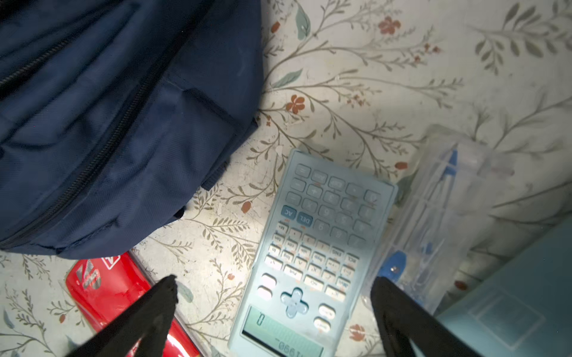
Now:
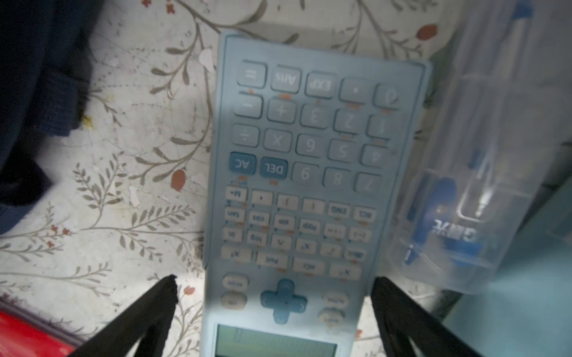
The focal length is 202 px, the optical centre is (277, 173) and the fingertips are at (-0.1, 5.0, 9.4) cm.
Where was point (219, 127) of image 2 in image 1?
[280, 191]
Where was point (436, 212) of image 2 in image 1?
[392, 271]
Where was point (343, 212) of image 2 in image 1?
[339, 255]
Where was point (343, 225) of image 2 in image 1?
[338, 263]
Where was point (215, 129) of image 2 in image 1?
[278, 192]
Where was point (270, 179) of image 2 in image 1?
[301, 224]
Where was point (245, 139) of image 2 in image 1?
[293, 200]
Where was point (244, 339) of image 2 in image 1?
[264, 323]
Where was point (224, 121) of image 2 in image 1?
[284, 189]
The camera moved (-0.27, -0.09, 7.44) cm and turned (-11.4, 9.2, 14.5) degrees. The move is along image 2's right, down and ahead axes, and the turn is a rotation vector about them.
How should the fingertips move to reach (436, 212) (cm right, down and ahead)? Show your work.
Match in image 1: (392, 271)
Lens distortion: small
Without the rotation = (392, 271) rotated by (11.4, -9.2, -14.5) degrees = (361, 197)
Parallax in x = 361 − 436 = -75 px
Pixels from centre = 361 − 277 = 84 px
Depth = (focal length × move right − pixels from centre × move ahead) / parallax = (202 × (-0.27) − 84 × 7.44) / (-75) = (-54.54 − 624.96) / (-75) = -679.5 / (-75) = 9.1 cm
Right of the camera = (x − centre x) × depth / focal length = (436 − 277) × 9.1 / 202 = 7.2 cm
Down from the camera = (y − centre y) × depth / focal length = (212 − 173) × 9.1 / 202 = 1.8 cm
From the fingertips = (right, down, depth) − fingertips = (7.2, 1.8, 9.1) − (-0.1, 5.0, 9.4) = (7.3, -3.2, -0.3) cm
If I closed now, would that point be between the fingertips? no
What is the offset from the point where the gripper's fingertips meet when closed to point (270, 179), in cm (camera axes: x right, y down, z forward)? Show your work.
Match in image 1: (301, 224)
Lens distortion: small
Without the rotation = (301, 224) rotated by (11.4, -9.2, -14.5) degrees = (275, 180)
Parallax in x = 275 − 270 = 5 px, too small to triangulate
Estimated depth ≈ 8.2 cm
Right of the camera = (x − centre x) × depth / focal length = (270 − 277) × 8.2 / 202 = -0.3 cm
Down from the camera = (y − centre y) × depth / focal length = (179 − 173) × 8.2 / 202 = 0.2 cm
From the fingertips = (right, down, depth) − fingertips = (-0.3, 0.2, 8.2) − (-0.1, 5.0, 9.4) = (-0.2, -4.8, -1.2) cm
If I closed now, would that point be between the fingertips? no
